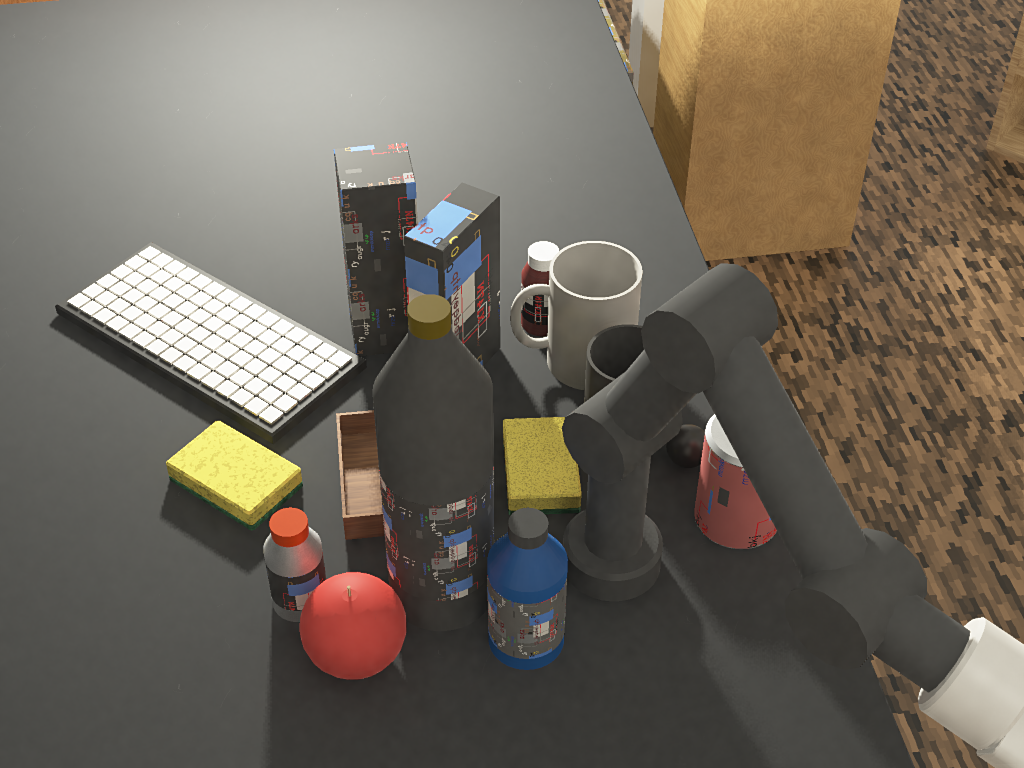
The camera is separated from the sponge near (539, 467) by 1.3 metres.
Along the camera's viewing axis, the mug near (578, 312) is 1.3 metres out.
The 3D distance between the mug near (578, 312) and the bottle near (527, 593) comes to 0.3 metres.
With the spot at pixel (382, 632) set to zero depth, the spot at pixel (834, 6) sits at 1.3 metres.
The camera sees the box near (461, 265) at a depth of 1.3 metres.
